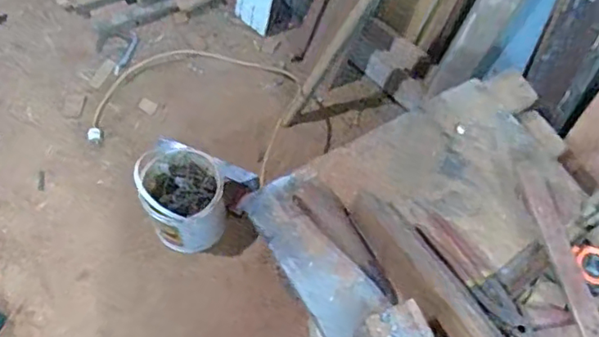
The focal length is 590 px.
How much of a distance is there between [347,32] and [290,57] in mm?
354

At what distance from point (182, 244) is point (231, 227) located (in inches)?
4.87

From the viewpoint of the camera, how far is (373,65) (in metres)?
1.647

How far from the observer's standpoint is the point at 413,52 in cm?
161.9

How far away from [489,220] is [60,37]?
139.5 centimetres

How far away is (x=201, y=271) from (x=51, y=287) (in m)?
0.357

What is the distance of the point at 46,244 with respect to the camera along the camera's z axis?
1438 mm

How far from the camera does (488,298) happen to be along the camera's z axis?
2.855 ft

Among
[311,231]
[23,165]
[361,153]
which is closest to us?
[311,231]

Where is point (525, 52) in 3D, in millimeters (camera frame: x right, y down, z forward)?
(521, -267, 1351)

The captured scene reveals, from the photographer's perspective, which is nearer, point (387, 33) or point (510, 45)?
point (510, 45)

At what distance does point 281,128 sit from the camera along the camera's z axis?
159.5 centimetres

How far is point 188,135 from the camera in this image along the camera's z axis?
163.3 centimetres

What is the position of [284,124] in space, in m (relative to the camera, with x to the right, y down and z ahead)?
(-0.041, -0.119, 1.588)

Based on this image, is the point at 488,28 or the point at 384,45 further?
the point at 384,45

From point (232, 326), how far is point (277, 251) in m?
0.518

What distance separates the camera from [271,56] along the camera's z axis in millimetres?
1727

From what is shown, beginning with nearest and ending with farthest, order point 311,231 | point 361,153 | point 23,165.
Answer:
point 311,231 < point 361,153 < point 23,165

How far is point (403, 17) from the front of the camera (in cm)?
158.3

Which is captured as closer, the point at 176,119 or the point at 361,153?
the point at 361,153

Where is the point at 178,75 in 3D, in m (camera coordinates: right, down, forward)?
(-0.352, -0.271, 1.709)

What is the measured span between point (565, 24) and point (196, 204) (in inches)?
34.71

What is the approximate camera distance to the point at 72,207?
4.876ft
